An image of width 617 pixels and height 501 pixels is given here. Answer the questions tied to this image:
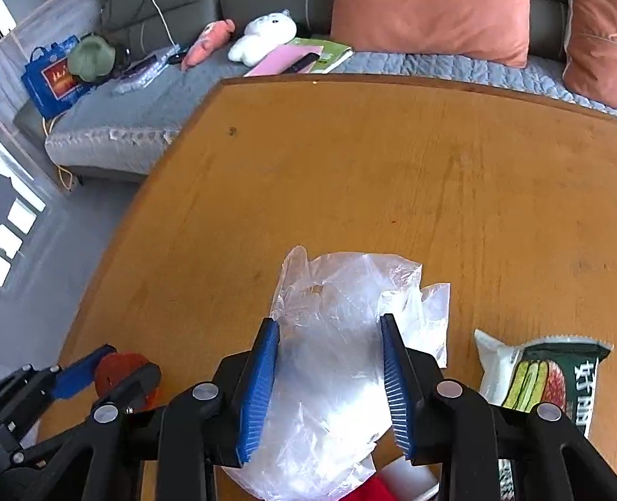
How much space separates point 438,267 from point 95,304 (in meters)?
0.262

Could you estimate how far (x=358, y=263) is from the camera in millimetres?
128

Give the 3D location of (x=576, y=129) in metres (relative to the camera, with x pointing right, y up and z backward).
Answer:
(0.236, 0.107, -0.216)

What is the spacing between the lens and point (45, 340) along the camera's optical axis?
1.093 m

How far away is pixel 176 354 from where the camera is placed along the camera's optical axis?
0.204 m

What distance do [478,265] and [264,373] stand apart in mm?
151

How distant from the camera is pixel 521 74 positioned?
0.621 m

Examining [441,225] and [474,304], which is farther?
[441,225]

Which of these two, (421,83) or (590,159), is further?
(421,83)

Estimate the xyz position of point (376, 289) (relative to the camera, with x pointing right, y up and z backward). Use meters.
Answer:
(0.024, -0.014, -0.120)

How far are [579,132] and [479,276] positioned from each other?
0.600 feet

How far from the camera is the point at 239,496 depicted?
0.152m

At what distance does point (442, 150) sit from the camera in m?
0.236

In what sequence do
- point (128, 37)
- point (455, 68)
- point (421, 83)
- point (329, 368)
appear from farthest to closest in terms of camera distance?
point (128, 37)
point (455, 68)
point (421, 83)
point (329, 368)

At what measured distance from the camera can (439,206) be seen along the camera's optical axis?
0.700 ft

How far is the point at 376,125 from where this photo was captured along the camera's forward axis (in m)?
0.264

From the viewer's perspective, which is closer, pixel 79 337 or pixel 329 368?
pixel 329 368

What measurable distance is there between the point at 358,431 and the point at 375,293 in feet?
0.160

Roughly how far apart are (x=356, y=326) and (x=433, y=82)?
27.0 cm

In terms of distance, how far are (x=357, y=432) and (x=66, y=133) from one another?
1438mm

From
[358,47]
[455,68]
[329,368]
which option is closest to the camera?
[329,368]

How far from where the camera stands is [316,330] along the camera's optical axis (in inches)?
4.34

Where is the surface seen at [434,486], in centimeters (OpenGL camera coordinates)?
(5.4, -10.6, -11.7)
